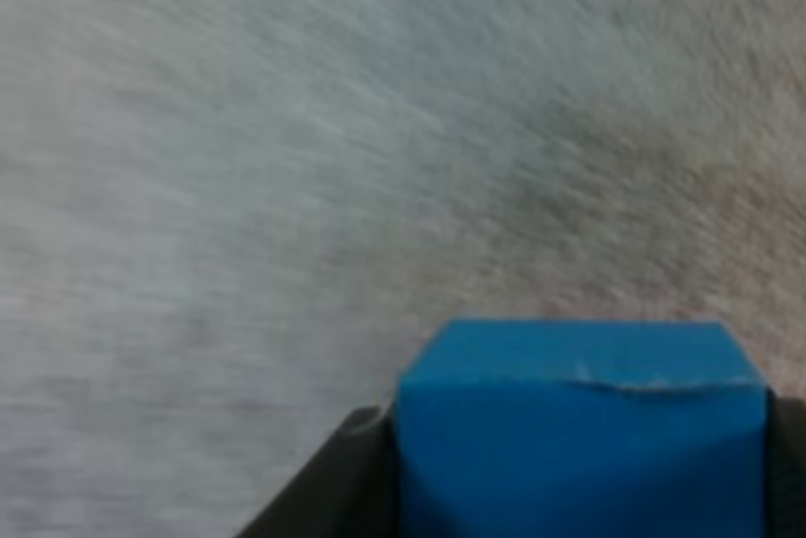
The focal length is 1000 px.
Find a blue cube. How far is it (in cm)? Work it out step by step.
Position in the image: (566, 446)
Edges: (399, 446), (762, 446)
Span in the image = 762 − 399 = 363 px
Physical span ≈ 3.7 cm
Distance from the camera = focal length × physical span ÷ span in the image = 1000 × 3.7 ÷ 363 = 10.2 cm
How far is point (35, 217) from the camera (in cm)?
21.4
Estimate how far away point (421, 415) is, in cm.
10.2
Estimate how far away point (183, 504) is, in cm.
21.5
